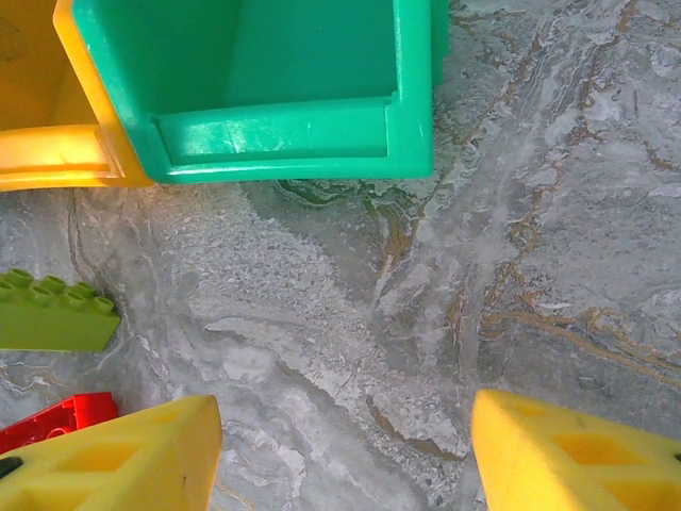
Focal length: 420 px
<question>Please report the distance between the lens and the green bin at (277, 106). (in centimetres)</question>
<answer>14.8 cm</answer>
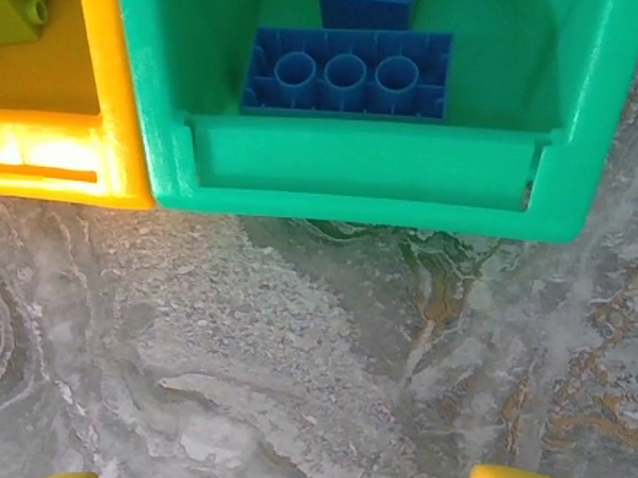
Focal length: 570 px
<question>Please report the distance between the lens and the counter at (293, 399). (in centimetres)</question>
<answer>17.4 cm</answer>
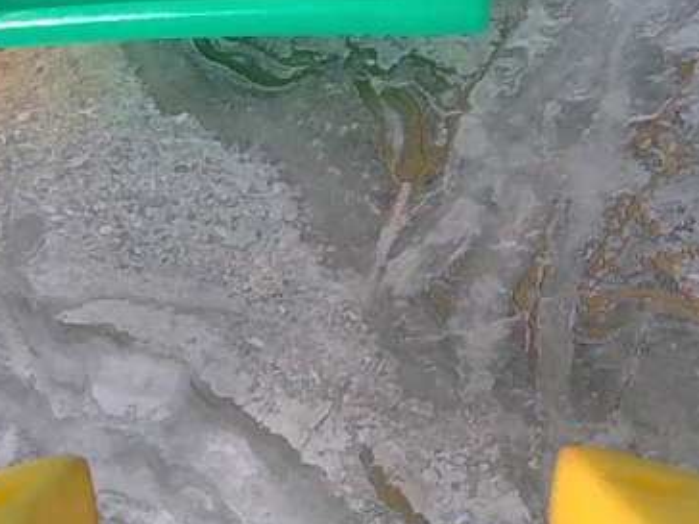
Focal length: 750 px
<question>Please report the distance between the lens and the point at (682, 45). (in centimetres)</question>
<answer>15.3 cm</answer>
